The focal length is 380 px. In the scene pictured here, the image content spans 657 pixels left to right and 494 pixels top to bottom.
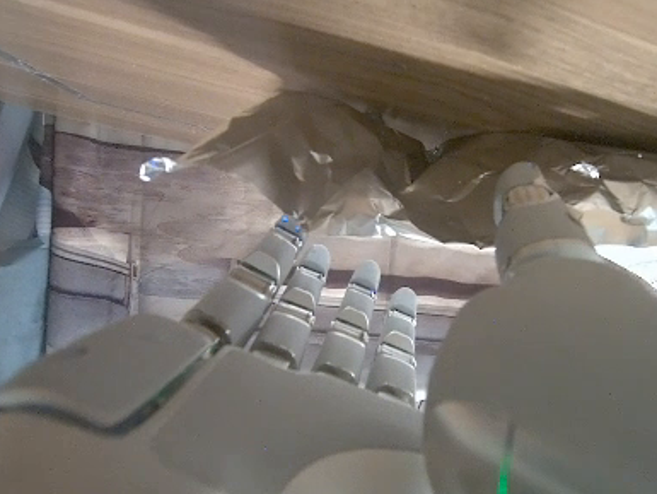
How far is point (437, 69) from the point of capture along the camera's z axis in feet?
0.526

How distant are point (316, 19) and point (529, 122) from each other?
0.397 ft

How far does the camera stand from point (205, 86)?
0.274 metres

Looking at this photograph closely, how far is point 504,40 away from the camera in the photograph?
0.127m

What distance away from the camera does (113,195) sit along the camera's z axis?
2.355 ft

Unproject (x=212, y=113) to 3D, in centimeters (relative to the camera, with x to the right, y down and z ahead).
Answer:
(-10.1, -10.8, 35.8)

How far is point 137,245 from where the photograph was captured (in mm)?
731

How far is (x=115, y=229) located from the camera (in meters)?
0.725

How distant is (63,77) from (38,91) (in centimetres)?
13.6

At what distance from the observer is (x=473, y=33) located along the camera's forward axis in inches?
5.01

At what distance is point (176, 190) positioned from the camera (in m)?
0.724

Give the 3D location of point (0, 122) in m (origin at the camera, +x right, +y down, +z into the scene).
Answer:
(-0.502, -0.174, 0.647)

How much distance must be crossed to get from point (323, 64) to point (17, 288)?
0.692 metres

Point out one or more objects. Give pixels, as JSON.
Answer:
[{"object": "wrinkled foil", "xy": [316, 152]}]

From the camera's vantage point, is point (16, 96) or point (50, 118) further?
point (50, 118)

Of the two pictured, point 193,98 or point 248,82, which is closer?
point 248,82

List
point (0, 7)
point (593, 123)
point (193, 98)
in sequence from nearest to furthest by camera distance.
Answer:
point (593, 123), point (0, 7), point (193, 98)

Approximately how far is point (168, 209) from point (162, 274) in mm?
111
